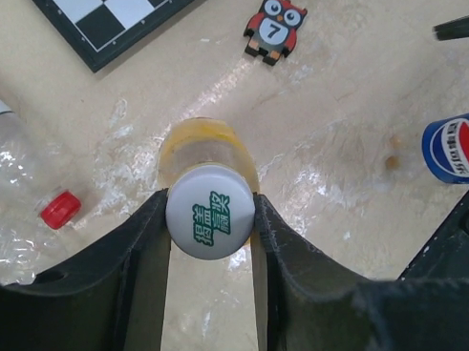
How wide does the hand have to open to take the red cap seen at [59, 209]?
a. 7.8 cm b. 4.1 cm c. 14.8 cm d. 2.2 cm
d.
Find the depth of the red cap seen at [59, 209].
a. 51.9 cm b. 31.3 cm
b.
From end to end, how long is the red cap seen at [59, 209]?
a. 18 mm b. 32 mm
b.
